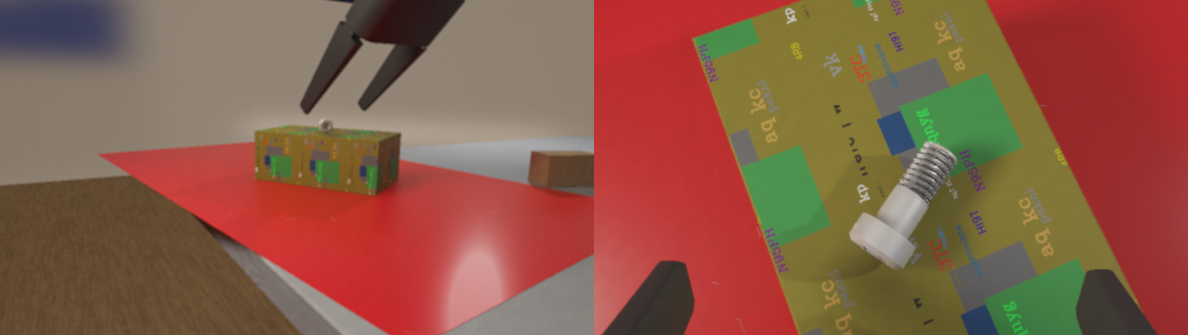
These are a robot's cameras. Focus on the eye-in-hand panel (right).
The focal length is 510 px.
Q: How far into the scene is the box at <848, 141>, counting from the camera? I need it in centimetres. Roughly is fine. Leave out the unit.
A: 16
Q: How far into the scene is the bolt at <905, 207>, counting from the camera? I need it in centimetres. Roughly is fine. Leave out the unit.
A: 14
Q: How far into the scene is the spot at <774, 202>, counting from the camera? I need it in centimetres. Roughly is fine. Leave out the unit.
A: 16
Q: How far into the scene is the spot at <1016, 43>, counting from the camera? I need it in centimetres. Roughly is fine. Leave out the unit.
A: 25
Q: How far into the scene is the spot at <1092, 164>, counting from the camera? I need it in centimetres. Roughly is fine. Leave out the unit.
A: 23
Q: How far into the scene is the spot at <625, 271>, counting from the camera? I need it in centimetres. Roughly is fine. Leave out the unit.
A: 22
